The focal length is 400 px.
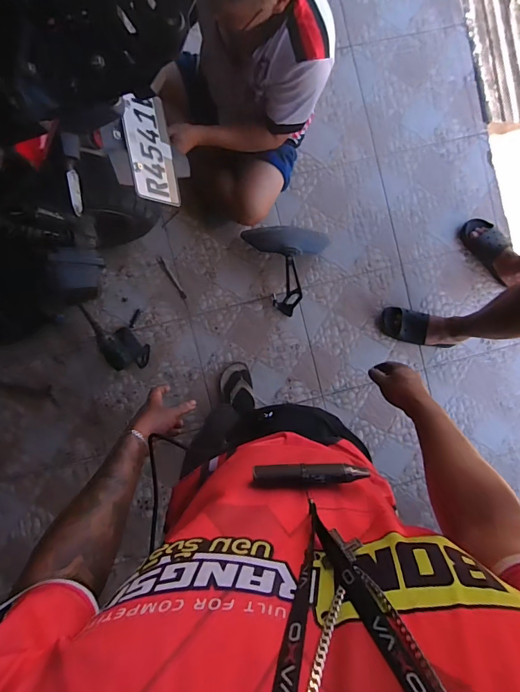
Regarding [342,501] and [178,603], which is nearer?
[178,603]

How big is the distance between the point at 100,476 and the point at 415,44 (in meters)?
1.829

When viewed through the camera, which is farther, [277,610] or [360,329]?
[360,329]

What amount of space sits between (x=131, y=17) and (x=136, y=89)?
0.245 ft

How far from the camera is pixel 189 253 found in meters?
1.402

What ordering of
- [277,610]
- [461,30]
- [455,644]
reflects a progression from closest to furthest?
[455,644] → [277,610] → [461,30]

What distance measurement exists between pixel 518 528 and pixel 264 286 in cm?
114.7

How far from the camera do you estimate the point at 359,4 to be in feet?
4.808

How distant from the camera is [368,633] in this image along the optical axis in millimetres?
235

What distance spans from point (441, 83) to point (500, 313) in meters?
0.943

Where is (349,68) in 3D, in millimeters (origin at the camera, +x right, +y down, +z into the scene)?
(330, -1026, 1467)

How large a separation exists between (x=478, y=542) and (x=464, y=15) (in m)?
1.929

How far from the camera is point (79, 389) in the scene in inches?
56.90

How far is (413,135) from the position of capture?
1.494 metres

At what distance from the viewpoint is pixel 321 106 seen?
4.761 ft

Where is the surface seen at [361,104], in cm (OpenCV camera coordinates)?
(37.4, -89.2, 146.9)

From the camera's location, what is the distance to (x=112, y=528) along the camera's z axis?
47.2 centimetres

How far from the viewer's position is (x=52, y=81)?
457mm

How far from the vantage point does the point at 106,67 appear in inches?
17.73

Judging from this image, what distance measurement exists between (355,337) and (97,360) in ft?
3.057

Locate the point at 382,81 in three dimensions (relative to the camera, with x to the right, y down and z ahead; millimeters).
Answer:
(455, -985, 1481)

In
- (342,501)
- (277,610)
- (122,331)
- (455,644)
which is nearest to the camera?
(455,644)

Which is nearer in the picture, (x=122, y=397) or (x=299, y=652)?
(x=299, y=652)
